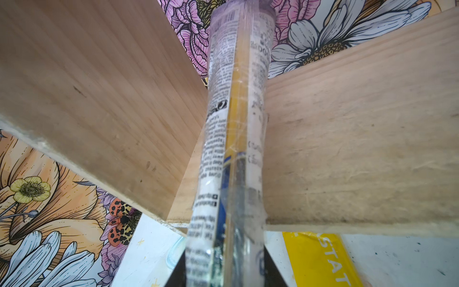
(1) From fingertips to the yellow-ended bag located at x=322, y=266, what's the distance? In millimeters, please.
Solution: 214 mm in a straight line.
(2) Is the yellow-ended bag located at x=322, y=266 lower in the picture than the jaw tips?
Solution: Yes.
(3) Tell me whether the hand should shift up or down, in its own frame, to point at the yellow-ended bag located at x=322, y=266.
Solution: Go down.
